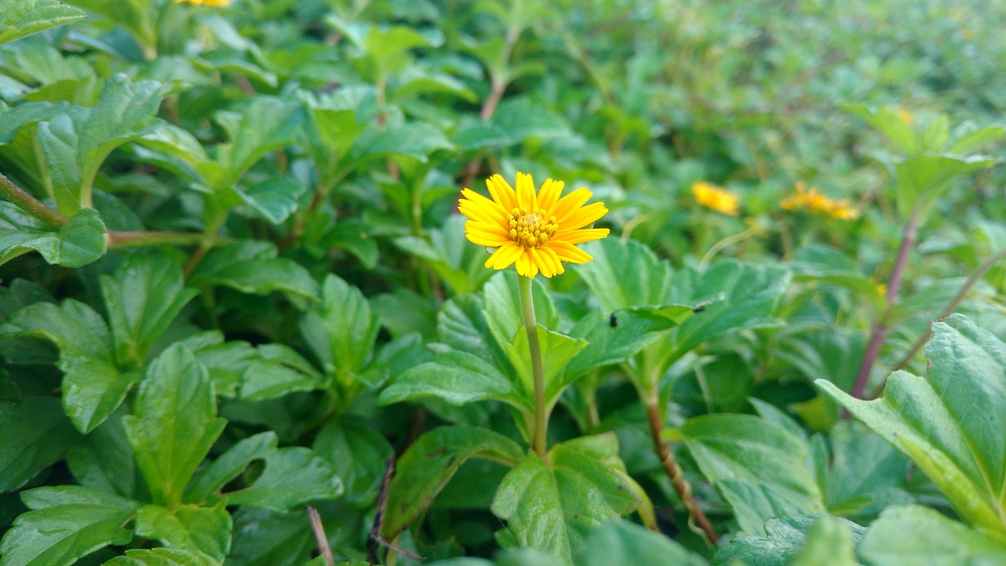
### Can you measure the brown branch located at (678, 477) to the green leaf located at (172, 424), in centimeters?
10cm.

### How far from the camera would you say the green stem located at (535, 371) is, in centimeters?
12cm.

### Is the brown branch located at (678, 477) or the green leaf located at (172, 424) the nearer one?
The green leaf.

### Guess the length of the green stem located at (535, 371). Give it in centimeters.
3cm.

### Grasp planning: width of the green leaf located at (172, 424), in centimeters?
2cm.

